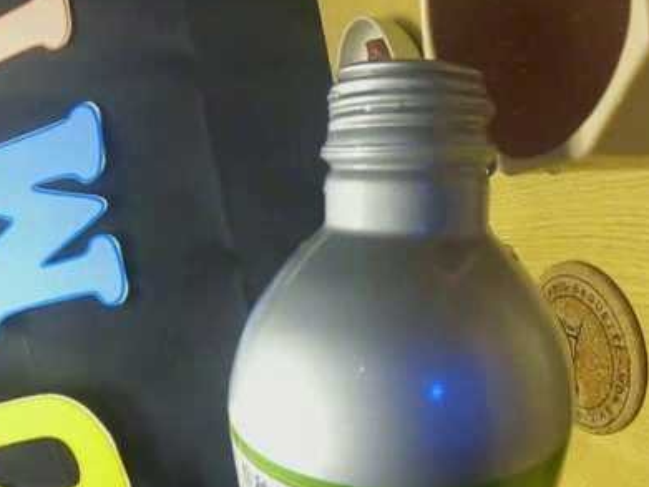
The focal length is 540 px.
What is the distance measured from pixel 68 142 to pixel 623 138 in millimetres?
835

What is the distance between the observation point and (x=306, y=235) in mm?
754

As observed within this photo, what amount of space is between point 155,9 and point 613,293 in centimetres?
84.7

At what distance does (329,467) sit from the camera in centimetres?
6.9

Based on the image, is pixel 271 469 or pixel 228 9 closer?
pixel 271 469

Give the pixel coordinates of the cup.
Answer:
(629,17)

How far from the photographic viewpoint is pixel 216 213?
75.7 centimetres

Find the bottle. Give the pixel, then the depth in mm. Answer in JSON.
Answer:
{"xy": [397, 434], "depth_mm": 67}

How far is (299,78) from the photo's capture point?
78.3cm

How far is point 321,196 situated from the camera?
0.76m

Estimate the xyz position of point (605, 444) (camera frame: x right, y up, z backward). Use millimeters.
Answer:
(141, -110, -229)

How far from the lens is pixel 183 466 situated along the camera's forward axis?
27.93 inches

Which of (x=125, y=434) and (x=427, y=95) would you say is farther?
(x=125, y=434)

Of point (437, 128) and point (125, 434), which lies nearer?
point (437, 128)

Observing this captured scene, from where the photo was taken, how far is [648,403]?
200 mm

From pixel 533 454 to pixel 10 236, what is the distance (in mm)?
857

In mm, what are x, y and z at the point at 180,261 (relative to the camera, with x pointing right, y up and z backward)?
(-201, -21, -747)

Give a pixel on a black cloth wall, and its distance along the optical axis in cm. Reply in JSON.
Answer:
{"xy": [181, 186], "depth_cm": 76.1}

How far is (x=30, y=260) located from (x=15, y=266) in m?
0.03

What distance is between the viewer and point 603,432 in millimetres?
230
